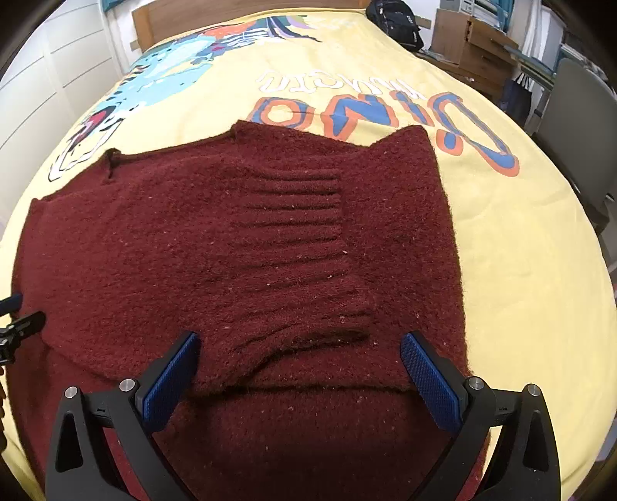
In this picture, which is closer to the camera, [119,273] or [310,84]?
[119,273]

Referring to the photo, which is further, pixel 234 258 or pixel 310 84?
pixel 310 84

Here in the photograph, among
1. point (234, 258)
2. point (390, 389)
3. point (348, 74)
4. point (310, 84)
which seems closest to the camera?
point (390, 389)

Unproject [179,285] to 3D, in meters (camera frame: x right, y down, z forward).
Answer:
(-0.066, 0.012, 0.115)

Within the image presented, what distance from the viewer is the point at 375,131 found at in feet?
0.66

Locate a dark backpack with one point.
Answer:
(393,21)

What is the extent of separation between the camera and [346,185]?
0.14m

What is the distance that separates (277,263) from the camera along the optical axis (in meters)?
0.12

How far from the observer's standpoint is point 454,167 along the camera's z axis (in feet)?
0.58

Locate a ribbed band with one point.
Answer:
[301, 215]

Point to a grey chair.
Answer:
(579, 112)

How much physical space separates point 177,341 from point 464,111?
45.7 centimetres

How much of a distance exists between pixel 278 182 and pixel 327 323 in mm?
89

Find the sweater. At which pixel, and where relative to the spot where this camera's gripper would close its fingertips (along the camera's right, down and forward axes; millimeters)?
[192, 246], offset (-62, -46, -9)

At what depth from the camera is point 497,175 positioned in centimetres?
17.6

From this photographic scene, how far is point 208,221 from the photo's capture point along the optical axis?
0.13m

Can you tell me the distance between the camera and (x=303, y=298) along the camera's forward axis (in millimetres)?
113

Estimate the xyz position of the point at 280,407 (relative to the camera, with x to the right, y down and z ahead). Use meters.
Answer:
(-0.011, 0.069, 0.099)

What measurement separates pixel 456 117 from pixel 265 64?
14.80 inches

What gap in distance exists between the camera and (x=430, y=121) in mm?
220

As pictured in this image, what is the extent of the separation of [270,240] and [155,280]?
0.07m
